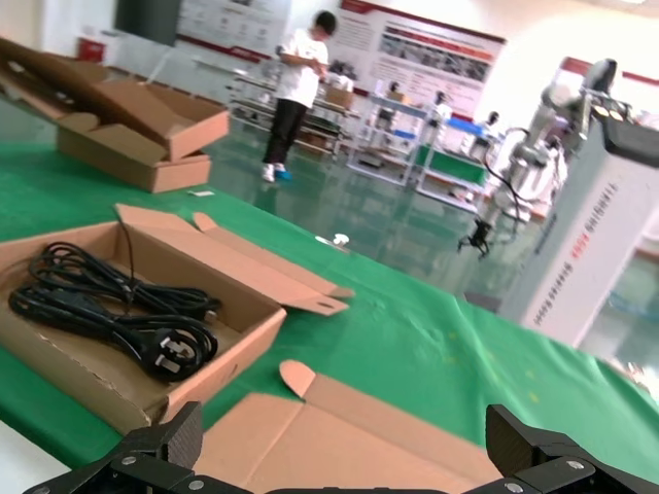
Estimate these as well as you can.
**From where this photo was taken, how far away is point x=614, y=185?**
1.28 m

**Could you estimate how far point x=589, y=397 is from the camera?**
0.56 m

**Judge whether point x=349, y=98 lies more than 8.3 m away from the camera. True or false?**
False

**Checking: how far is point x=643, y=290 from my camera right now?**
4.18 m

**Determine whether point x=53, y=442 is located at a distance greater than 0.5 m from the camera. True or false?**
False

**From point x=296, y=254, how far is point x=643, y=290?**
4.82 m

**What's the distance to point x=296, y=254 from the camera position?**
0.73 m

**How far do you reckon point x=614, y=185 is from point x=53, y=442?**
1.53 m

